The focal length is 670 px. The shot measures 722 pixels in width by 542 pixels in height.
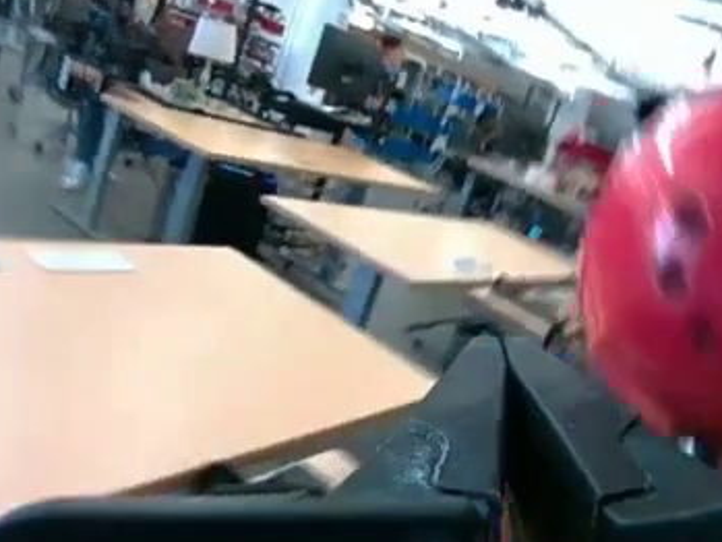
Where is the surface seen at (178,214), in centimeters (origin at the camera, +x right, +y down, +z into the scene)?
(-84.1, -27.1, 327.5)

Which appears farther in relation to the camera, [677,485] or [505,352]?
[505,352]

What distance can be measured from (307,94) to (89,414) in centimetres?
396.8

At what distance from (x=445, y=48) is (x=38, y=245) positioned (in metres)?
4.733

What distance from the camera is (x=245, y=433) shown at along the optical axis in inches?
41.00

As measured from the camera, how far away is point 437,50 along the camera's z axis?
5611mm

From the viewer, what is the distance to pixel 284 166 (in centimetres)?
317.5

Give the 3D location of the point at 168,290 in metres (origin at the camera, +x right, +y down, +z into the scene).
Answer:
(-0.394, 0.039, 1.458)

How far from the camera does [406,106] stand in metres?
5.516

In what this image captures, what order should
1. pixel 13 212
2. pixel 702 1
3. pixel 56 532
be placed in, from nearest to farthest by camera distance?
pixel 56 532, pixel 13 212, pixel 702 1

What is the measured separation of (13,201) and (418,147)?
292.0cm

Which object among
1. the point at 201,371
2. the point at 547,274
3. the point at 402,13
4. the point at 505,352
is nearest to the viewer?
the point at 505,352

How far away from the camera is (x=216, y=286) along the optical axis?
1574 millimetres

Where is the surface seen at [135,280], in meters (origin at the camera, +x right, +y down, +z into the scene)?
(-0.458, 0.018, 1.452)

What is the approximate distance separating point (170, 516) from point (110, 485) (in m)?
0.891

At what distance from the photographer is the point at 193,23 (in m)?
3.723

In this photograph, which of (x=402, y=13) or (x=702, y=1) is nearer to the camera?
(x=702, y=1)

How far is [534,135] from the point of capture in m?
5.393

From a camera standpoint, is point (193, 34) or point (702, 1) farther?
point (702, 1)

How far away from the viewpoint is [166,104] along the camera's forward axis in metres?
3.587

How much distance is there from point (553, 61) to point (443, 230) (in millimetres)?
2981

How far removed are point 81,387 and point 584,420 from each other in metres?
1.046

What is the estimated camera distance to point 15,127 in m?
5.257
